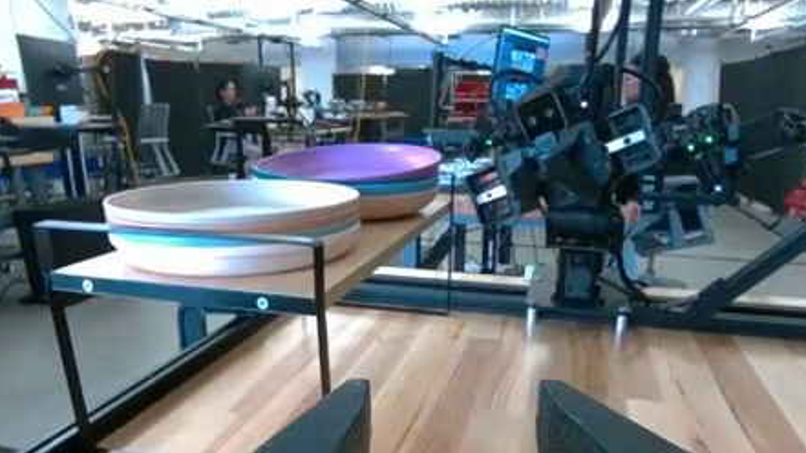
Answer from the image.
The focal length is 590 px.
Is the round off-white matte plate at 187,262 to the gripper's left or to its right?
left

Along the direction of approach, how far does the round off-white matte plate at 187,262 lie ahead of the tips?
0.258 metres

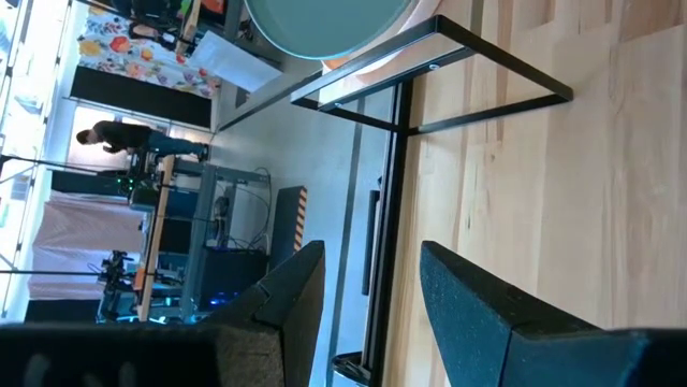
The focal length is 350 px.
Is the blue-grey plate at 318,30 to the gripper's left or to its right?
left

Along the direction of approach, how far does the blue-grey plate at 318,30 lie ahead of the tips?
0.233 metres

